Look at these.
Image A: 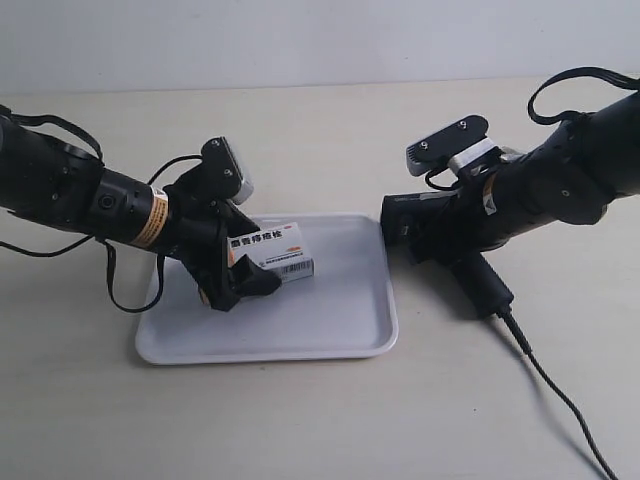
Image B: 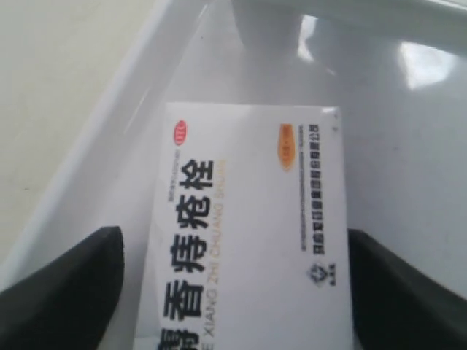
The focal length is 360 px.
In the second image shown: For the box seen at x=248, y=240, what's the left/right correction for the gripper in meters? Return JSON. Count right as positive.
{"right_m": 0.003}
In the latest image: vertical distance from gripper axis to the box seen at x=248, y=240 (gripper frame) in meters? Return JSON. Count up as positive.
{"up_m": 0.018}
